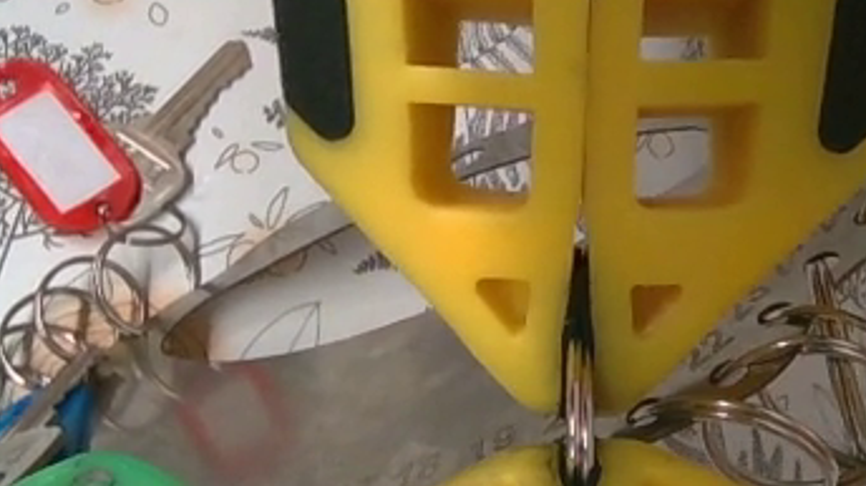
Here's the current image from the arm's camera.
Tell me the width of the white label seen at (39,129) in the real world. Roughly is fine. 14 millimeters.
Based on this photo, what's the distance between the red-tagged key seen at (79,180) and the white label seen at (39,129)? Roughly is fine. 16 millimeters.
